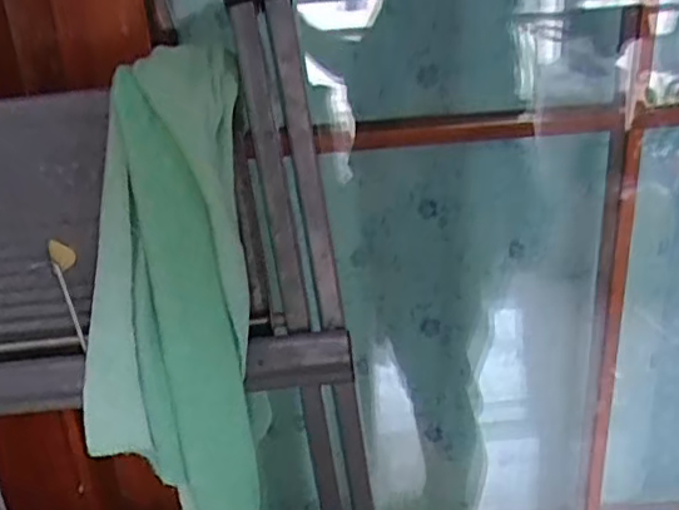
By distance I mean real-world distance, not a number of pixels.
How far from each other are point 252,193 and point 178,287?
0.279 feet

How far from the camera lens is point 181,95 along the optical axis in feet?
1.511

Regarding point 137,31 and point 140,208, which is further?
point 137,31

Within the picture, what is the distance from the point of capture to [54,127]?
50.0 cm

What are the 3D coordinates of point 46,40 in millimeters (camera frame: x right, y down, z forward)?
(-248, -181, 603)

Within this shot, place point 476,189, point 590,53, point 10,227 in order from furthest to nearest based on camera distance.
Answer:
1. point 590,53
2. point 476,189
3. point 10,227

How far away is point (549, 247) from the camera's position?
0.859 metres

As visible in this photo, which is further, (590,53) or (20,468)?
(590,53)

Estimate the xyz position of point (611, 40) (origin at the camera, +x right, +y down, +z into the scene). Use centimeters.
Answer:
(100.0, -78.6, 265.9)

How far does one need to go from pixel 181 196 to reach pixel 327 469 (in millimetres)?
252

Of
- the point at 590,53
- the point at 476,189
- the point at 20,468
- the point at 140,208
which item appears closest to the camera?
the point at 140,208

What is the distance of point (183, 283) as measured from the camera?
19.01 inches

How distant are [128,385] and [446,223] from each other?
43.3 cm

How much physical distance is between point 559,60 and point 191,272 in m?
2.275

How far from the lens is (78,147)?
19.91 inches

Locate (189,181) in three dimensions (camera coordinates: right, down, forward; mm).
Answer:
(-98, -48, 467)

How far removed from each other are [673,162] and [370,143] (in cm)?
234.5

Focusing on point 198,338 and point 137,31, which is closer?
point 198,338

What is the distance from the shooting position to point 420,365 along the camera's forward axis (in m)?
0.913

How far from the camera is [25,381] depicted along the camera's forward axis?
0.524 metres

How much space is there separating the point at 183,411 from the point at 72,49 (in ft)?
1.070

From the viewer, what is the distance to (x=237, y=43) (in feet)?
1.550

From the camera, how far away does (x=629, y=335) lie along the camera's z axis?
3.051 feet
